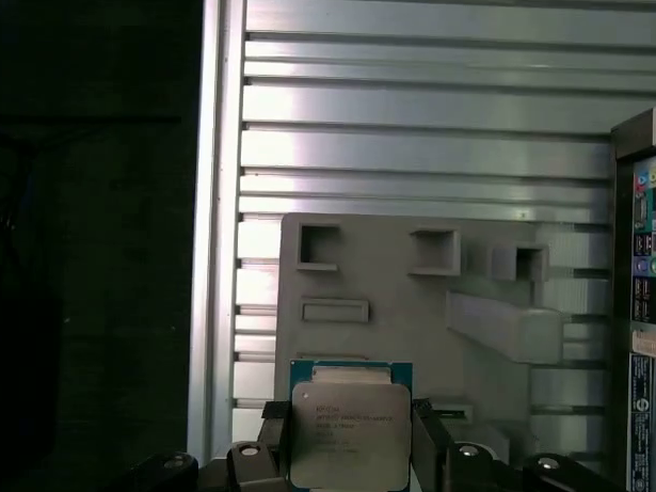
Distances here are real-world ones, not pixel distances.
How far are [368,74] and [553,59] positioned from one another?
16.5 centimetres

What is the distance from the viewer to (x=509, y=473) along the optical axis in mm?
110

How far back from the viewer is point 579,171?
1.222 ft

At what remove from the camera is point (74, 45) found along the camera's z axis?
1.21m

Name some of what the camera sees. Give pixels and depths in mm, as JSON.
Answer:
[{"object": "coloured label strip", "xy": [655, 226], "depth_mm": 329}, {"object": "cpu", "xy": [348, 433], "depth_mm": 149}]

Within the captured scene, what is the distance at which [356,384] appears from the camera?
0.494 feet

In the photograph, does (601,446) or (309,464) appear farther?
(601,446)

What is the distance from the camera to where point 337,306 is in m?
0.35

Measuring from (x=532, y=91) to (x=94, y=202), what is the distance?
1.18 metres

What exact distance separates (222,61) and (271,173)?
0.358 feet

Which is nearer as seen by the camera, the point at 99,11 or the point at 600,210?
the point at 600,210

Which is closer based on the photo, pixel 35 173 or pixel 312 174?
pixel 312 174

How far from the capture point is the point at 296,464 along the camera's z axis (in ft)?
0.49

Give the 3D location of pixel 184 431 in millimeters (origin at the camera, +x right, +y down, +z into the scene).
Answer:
(-402, 519, 1165)

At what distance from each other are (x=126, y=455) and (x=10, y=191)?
2.577ft

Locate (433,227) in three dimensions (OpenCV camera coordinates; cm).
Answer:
(8.1, -1.4, 32.5)

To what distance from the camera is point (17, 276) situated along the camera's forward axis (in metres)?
1.17

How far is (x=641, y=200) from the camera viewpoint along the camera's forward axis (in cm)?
34.3
